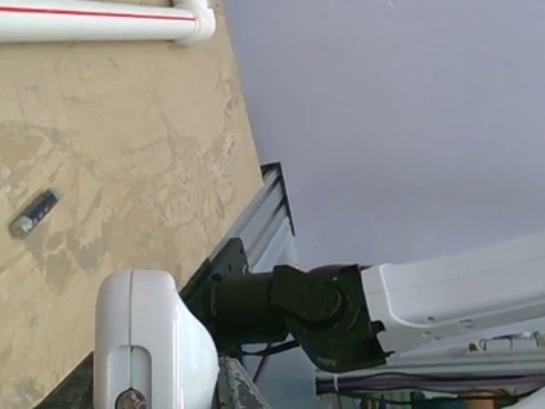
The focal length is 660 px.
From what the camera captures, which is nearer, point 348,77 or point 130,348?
point 130,348

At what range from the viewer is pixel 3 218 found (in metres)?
0.34

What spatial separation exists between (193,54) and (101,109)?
19.8cm

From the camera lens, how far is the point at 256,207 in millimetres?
746

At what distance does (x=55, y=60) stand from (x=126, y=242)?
13.4 centimetres

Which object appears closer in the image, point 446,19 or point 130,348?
point 130,348

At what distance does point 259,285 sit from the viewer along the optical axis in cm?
55.3

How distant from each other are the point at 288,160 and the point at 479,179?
0.23m

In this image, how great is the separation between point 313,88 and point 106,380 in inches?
28.25

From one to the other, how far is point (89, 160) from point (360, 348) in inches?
10.17

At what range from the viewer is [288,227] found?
858 millimetres

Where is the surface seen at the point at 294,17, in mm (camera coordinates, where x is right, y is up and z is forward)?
(23, 213, 780)

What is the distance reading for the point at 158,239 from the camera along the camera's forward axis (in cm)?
51.2

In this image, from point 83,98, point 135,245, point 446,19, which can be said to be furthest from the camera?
point 446,19

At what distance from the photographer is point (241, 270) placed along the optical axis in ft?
2.17

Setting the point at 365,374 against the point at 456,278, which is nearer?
the point at 456,278

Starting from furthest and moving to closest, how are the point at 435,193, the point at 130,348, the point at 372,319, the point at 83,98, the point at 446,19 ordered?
the point at 435,193
the point at 446,19
the point at 372,319
the point at 83,98
the point at 130,348

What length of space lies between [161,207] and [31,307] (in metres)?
0.19

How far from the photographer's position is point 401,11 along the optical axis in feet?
2.48

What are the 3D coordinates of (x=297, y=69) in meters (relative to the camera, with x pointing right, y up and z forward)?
(0.027, 0.158, 0.800)

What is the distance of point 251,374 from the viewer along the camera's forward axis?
0.66 m

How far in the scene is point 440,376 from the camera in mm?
856

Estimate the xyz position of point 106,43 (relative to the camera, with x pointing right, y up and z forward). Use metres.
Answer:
(-0.121, 0.116, 0.475)
